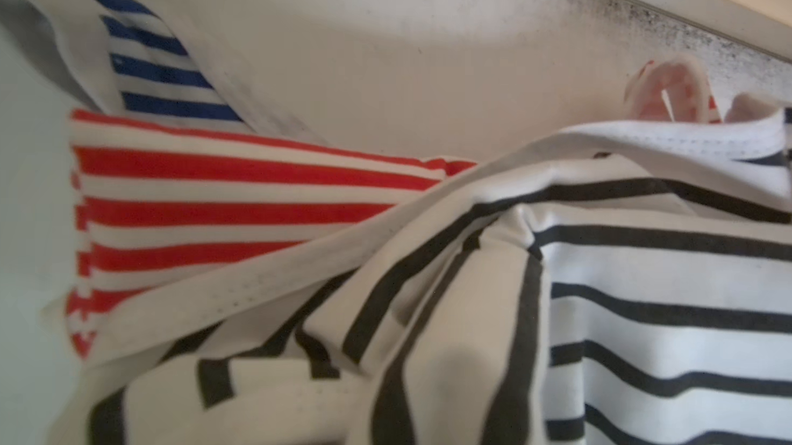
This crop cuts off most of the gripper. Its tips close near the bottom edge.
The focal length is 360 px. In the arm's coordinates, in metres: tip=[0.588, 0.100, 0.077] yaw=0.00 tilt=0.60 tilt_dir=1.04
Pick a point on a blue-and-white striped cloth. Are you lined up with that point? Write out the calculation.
Blue-and-white striped cloth: at (155, 57)
Spot straight below the gripper: (399, 374)
Gap right in the picture ≈ -0.077 m
Gap up in the picture ≈ 0.100 m
Picture right, in the arm's axes = (cos(yaw), sin(yaw)) = (cos(0.00), sin(0.00)) = (1.000, 0.000)
Picture up, in the arm's axes = (-sin(yaw), cos(yaw)) = (0.000, 1.000)
Move = gap right × picture right + gap up × picture up = -0.077 × (1.000, 0.000) + 0.100 × (0.000, 1.000) = (-0.077, 0.100) m
Target = tip + move = (0.588, 0.100) + (-0.077, 0.100) = (0.511, 0.200) m
Length of the move = √((-0.077)² + 0.100²) = 0.126 m
Lined up (within 0.02 m)? 0.126 ≥ 0.02, so no
